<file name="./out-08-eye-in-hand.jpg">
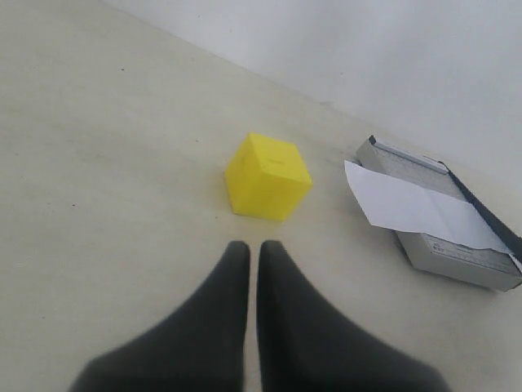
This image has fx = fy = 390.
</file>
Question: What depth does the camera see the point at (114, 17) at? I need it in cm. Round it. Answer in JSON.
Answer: {"estimate_cm": 57}

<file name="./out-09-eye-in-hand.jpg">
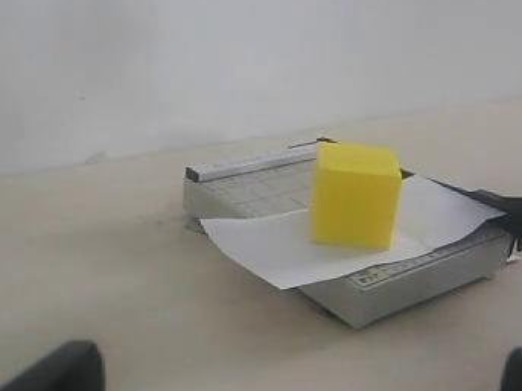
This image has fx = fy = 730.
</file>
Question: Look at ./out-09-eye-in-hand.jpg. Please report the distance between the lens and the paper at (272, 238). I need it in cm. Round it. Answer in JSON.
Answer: {"estimate_cm": 55}

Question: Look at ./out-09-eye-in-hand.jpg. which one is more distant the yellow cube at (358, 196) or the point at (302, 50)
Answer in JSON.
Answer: {"estimate": "point at (302, 50)"}

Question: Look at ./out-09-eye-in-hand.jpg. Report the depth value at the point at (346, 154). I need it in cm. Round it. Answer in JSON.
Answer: {"estimate_cm": 56}

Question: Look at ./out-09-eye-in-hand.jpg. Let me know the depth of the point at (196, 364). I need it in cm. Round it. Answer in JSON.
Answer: {"estimate_cm": 47}

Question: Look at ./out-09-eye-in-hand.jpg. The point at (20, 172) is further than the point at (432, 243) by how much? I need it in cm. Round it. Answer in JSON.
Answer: {"estimate_cm": 15}

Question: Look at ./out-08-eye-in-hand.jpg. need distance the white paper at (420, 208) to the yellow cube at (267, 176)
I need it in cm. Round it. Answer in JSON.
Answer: {"estimate_cm": 27}

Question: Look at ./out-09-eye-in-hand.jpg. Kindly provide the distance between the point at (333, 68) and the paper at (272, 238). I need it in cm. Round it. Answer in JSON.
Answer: {"estimate_cm": 39}

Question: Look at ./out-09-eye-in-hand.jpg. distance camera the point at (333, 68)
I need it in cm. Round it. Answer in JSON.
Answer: {"estimate_cm": 89}

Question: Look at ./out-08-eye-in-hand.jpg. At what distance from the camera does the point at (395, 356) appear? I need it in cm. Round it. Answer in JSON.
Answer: {"estimate_cm": 6}

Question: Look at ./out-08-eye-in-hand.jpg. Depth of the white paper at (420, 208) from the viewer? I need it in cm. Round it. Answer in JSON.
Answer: {"estimate_cm": 53}

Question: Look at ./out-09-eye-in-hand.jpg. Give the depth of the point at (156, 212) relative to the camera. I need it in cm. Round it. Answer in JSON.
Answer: {"estimate_cm": 66}

